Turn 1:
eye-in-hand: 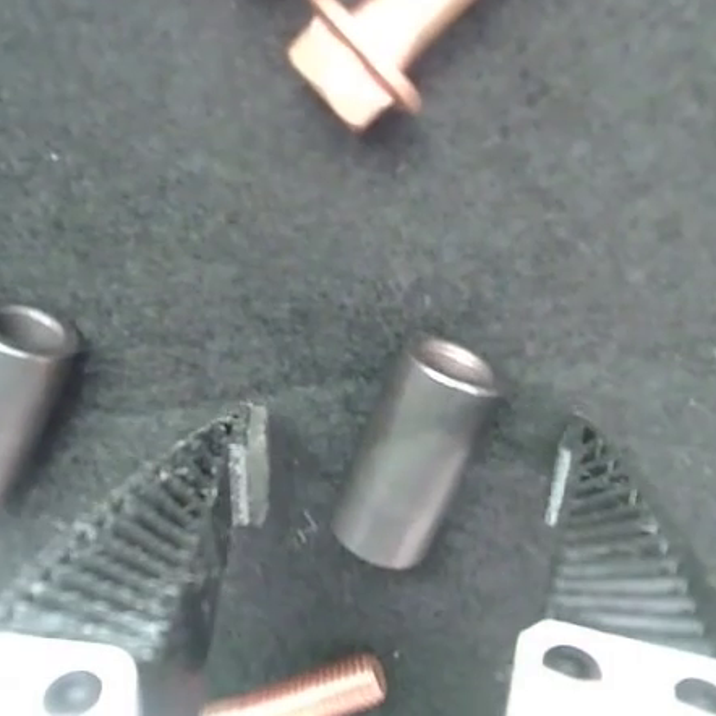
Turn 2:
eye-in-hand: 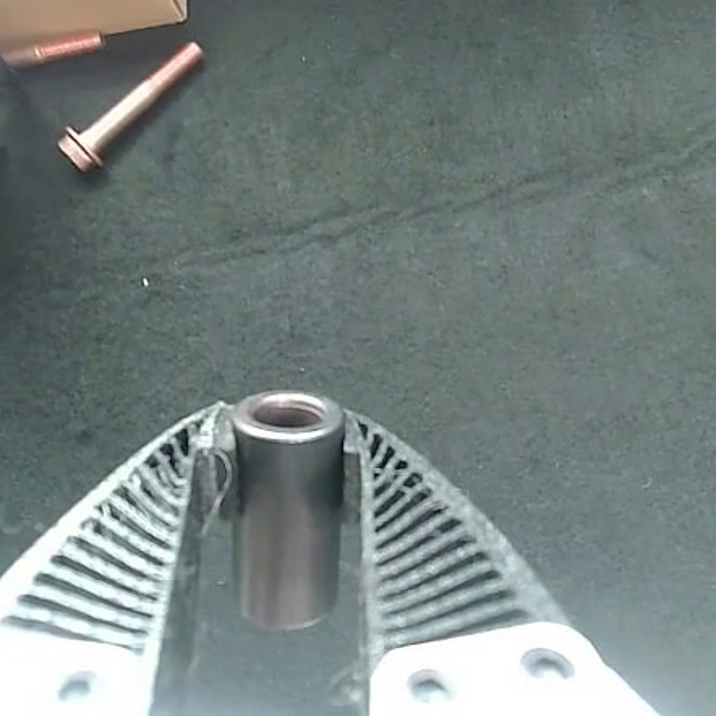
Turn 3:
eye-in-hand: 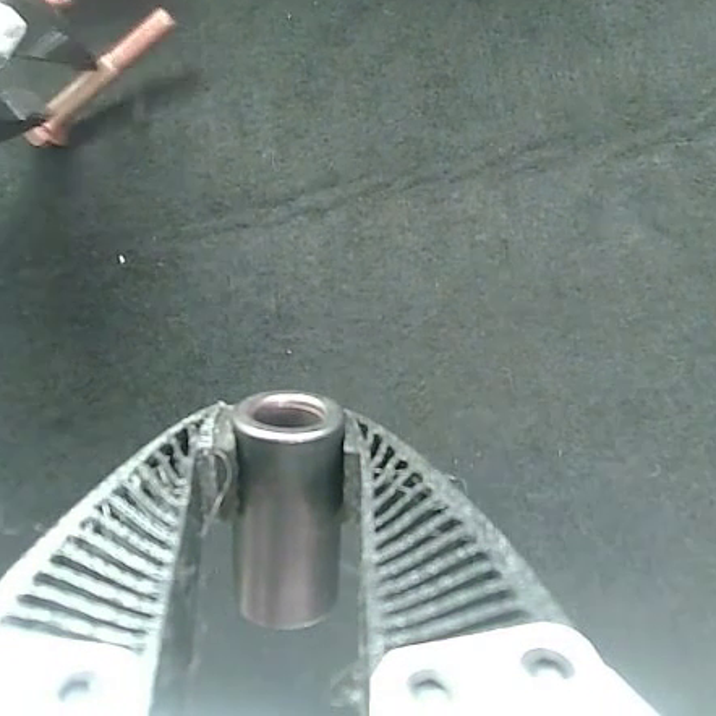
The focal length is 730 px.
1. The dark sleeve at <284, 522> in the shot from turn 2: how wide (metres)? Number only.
0.018
